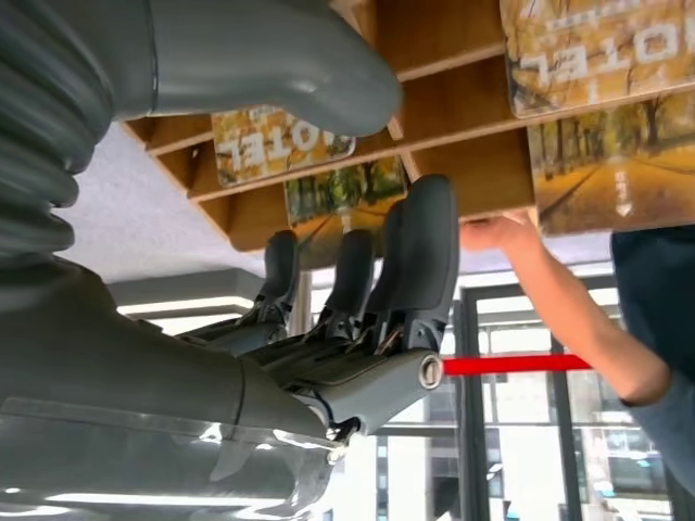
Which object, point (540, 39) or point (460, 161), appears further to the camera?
point (460, 161)

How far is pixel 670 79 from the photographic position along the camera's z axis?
0.114 metres

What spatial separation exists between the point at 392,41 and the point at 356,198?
2.38 inches

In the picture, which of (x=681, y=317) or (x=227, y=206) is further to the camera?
(x=681, y=317)

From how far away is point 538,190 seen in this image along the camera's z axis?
0.517ft

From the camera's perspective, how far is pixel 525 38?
0.123 m

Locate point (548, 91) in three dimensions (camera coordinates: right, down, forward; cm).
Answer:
(5.3, -4.5, 12.1)

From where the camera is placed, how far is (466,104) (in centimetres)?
15.2

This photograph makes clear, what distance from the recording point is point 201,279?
310.0 centimetres

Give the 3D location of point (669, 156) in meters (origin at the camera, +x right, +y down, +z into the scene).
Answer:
(0.100, -0.032, 0.140)

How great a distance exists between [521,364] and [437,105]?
1.071 meters

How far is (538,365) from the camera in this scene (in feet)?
3.630

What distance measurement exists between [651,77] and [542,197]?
0.165 ft

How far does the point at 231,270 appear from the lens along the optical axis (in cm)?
307.2

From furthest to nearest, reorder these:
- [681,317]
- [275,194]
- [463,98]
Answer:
[681,317] > [275,194] > [463,98]

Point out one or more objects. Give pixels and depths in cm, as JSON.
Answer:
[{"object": "cards", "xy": [628, 163], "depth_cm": 14.6}]

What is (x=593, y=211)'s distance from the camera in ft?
0.496
